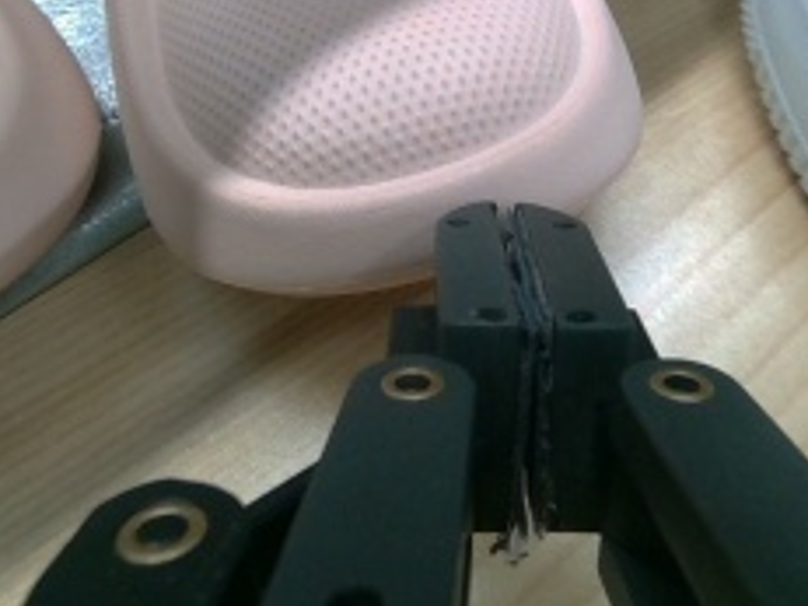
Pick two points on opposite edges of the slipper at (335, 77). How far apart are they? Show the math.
True size ≈ 8.1 cm
Edges: (117, 77), (631, 77)
Size in pixels = 631 − 117 = 514 px
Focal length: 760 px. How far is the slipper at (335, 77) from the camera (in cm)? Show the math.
Depth = focal length × true size ÷ size in pixels = 760 × 8.1 ÷ 514 = 12.0 cm
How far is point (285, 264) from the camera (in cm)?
11.4
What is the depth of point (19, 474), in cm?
12.8
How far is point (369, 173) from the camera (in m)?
0.113
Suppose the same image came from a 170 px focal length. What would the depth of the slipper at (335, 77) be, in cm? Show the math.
Depth = focal length × true size ÷ size in pixels = 170 × 8.1 ÷ 514 = 2.7 cm
